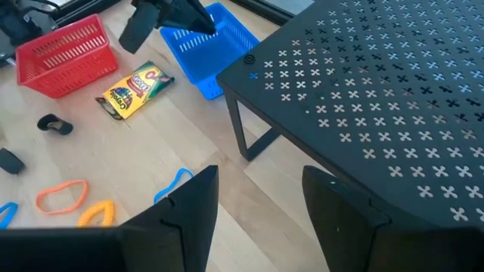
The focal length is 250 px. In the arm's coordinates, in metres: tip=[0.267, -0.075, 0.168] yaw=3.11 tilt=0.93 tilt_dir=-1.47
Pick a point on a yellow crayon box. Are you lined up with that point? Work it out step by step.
Yellow crayon box: at (140, 86)
Where the gripper would land if it went straight down: (279, 241)
Gap right in the picture: about -0.210 m
Gap up in the picture: about 0.236 m
Picture right, in the arm's axes = (cos(yaw), sin(yaw)) = (cos(3.11), sin(3.11)) = (-1.000, 0.032)
Picture up, in the arm's axes = (-sin(yaw), cos(yaw)) = (-0.032, -1.000)
Move = gap right * picture right + gap up * picture up = -0.210 * (-1.000, 0.032) + 0.236 * (-0.032, -1.000) = (0.202, -0.243) m
New position = tip + move = (0.267, -0.075) + (0.202, -0.243) = (0.469, -0.318) m
Distance to move = sqrt(0.202^2 + (-0.243)^2) = 0.316 m
Lined up (within 0.02 m)? 0.316 >= 0.02, so no
